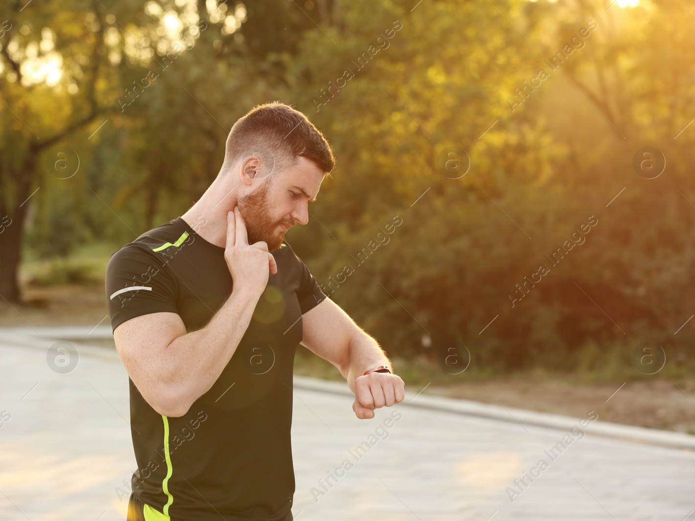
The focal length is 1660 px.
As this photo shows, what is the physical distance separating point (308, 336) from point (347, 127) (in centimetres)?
2460

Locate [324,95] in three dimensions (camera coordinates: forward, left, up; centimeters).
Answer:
(3121, 44, 310)

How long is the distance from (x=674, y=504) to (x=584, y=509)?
0.75 meters

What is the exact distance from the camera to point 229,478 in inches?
173

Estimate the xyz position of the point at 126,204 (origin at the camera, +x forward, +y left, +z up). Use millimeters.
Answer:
(51974, 6896, 1739)

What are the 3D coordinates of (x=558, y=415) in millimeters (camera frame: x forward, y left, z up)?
(19347, -2451, -1808)

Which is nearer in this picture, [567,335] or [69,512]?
[69,512]

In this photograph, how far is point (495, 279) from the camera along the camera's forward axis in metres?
26.8

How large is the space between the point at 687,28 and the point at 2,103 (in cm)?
2659

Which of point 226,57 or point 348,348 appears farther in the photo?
point 226,57

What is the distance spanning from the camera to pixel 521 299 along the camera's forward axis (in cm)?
2663

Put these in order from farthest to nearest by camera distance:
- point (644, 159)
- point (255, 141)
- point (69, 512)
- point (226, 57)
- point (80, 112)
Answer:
1. point (80, 112)
2. point (226, 57)
3. point (644, 159)
4. point (69, 512)
5. point (255, 141)

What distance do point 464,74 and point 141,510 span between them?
25763mm

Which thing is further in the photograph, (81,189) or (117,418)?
(81,189)

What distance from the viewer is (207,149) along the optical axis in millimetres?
40299

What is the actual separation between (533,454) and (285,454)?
35.0 ft

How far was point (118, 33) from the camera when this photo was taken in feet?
155

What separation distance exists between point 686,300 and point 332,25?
48.1ft

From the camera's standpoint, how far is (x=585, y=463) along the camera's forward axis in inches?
571

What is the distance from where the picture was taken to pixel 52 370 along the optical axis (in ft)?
88.9

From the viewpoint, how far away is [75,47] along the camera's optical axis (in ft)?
159

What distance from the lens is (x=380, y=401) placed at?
4.53 m

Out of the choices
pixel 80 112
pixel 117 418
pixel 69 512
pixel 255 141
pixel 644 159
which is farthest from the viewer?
pixel 80 112
